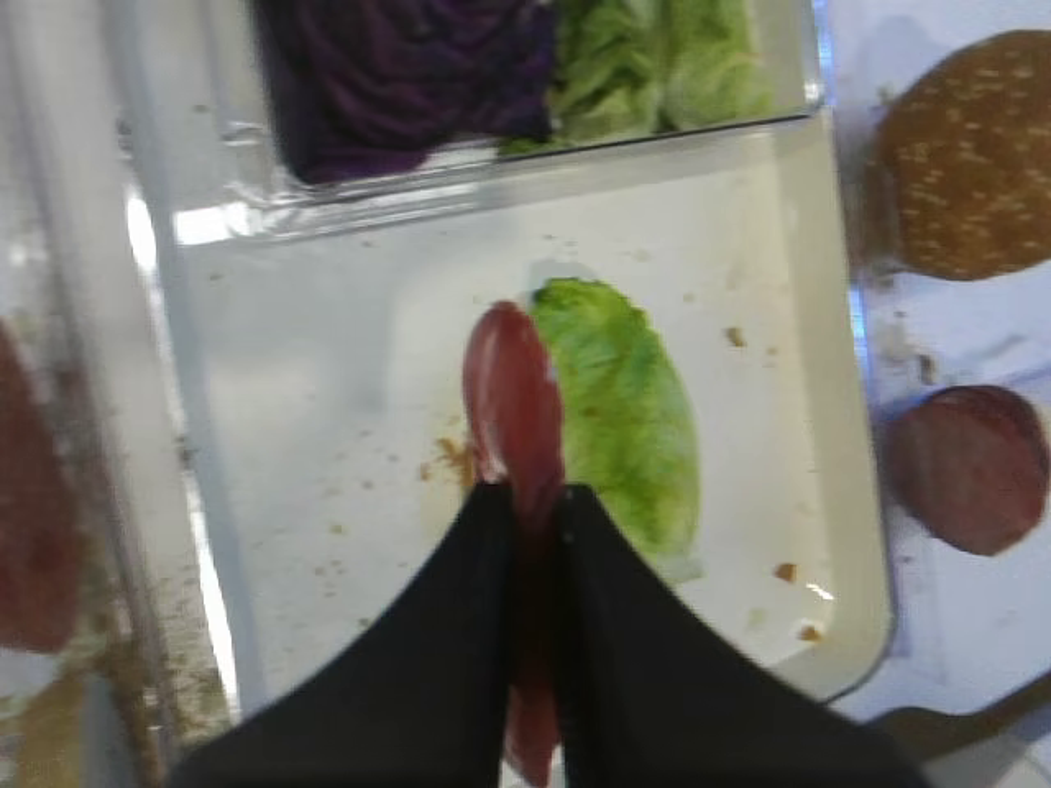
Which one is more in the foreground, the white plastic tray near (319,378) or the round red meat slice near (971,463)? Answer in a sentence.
The white plastic tray sits closer.

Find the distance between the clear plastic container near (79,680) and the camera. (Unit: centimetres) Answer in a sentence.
The clear plastic container near (79,680) sits about 20.1 cm away.

